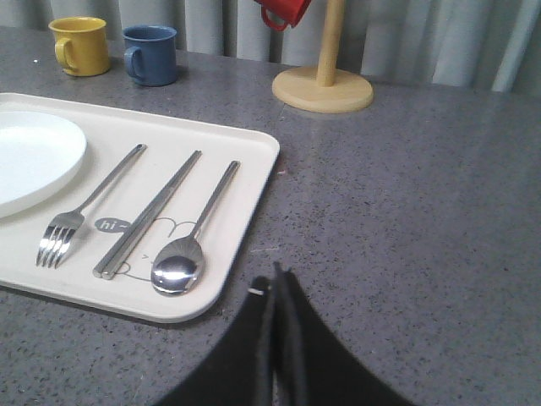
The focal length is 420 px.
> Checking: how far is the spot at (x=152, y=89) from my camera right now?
59.9 cm
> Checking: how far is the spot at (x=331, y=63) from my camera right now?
60.9 cm
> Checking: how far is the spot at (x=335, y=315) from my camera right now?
29.6 cm
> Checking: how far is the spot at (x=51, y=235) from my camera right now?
32.6 cm
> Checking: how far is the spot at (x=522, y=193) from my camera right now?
43.1 cm
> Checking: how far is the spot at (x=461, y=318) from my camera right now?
29.9 cm
